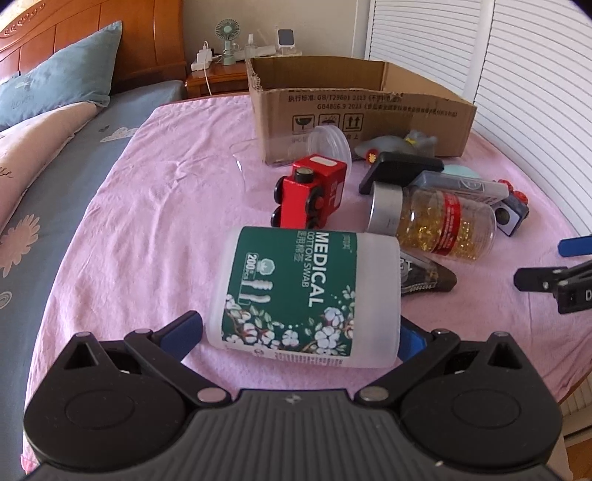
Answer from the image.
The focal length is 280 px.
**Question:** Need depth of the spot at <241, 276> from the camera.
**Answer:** around 11.7 cm

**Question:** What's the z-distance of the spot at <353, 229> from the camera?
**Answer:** around 20.2 cm

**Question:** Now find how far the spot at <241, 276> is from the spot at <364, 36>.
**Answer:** around 142.3 cm

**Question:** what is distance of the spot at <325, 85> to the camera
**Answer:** around 42.0 cm

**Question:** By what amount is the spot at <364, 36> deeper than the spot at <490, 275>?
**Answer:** around 84.4 cm

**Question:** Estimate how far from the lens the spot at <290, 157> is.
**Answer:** around 25.3 cm

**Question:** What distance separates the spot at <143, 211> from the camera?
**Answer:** around 21.5 cm

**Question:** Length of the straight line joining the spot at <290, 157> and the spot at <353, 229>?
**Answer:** around 10.0 cm

